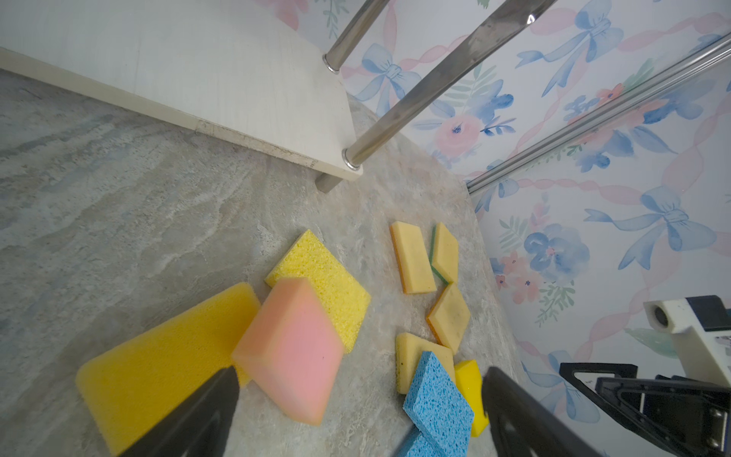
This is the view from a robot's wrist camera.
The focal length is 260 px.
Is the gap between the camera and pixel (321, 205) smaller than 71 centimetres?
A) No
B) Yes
B) Yes
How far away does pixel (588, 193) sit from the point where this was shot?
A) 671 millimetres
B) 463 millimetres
A) 671 millimetres
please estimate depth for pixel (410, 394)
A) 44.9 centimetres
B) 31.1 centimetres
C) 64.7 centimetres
B) 31.1 centimetres
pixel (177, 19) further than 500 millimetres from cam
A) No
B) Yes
A) No
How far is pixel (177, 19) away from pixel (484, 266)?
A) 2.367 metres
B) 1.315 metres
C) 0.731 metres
C) 0.731 metres
